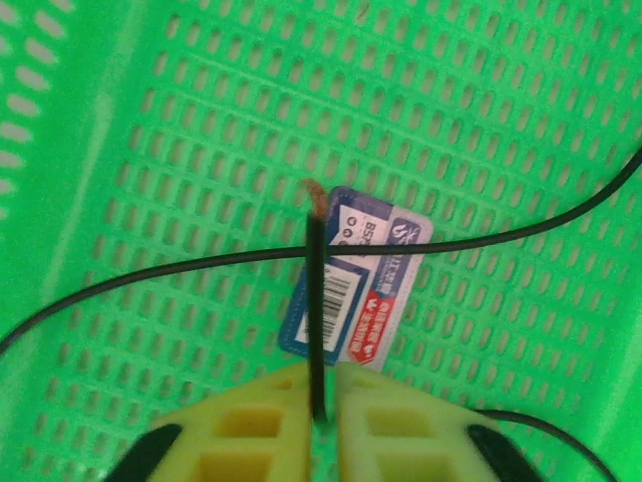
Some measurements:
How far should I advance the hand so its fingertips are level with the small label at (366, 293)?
3.5 cm.

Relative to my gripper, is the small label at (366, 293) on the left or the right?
Right.

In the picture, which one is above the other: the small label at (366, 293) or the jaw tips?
The small label at (366, 293).

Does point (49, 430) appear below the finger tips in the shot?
Yes.

